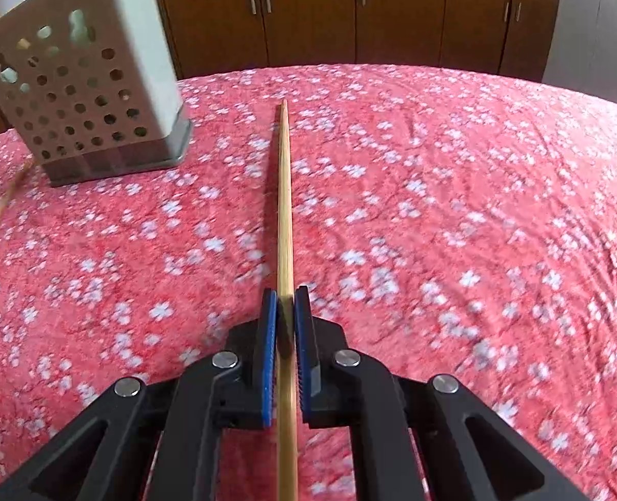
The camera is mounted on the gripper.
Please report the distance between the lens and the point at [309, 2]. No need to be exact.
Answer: Depth: 0.94m.
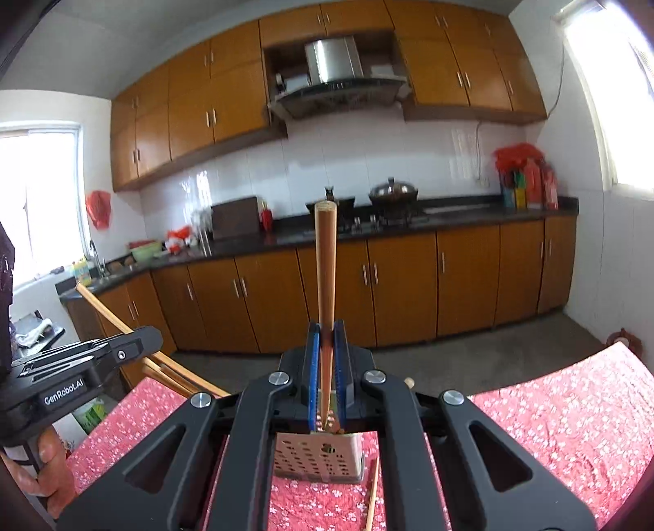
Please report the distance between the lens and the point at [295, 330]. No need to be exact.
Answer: Depth: 1.49m.
